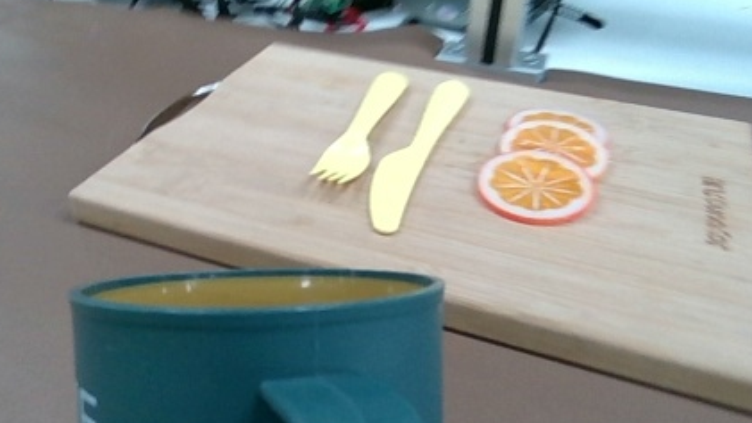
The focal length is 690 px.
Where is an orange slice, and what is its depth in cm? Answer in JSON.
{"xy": [538, 188], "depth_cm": 34.7}
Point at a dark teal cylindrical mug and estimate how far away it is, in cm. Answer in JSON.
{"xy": [259, 406], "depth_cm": 10.6}
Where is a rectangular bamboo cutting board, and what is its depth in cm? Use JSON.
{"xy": [652, 290], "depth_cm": 29.3}
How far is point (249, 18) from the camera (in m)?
0.652
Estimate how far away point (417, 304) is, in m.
0.118
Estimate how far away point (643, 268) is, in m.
0.304
